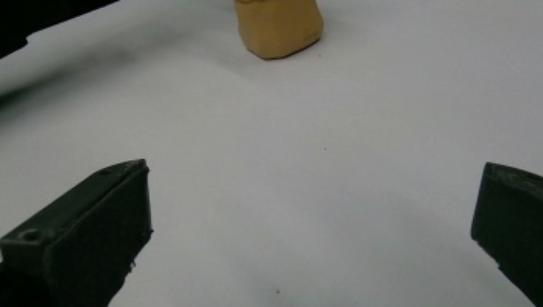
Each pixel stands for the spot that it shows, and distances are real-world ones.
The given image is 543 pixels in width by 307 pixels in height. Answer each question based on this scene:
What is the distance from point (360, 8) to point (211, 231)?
0.299 metres

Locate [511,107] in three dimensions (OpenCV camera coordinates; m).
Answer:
(0.154, -0.029, 0.208)

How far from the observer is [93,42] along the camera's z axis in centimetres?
46.5

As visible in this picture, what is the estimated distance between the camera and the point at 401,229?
165 millimetres

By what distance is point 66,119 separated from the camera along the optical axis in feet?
1.042

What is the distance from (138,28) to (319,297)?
17.73 inches

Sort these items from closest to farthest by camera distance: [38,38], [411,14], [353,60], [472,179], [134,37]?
1. [472,179]
2. [353,60]
3. [411,14]
4. [134,37]
5. [38,38]

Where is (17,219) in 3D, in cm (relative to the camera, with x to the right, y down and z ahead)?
(-17.5, 4.5, 23.2)

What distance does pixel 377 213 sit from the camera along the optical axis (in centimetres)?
17.5

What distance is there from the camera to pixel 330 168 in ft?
0.670

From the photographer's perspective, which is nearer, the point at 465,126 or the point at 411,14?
the point at 465,126

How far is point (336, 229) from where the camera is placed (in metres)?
0.173

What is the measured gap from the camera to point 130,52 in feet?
1.333

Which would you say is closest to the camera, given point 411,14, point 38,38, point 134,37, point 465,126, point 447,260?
point 447,260

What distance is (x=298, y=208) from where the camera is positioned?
188 mm

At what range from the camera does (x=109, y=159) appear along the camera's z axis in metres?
0.260

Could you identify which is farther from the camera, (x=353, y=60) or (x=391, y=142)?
(x=353, y=60)

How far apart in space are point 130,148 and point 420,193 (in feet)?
0.693

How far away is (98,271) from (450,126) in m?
0.208

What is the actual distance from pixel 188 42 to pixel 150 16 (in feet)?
0.503

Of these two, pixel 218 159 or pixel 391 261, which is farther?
pixel 218 159

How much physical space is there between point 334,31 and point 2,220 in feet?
1.057

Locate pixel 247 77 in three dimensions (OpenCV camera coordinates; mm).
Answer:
(-22, -71, 306)
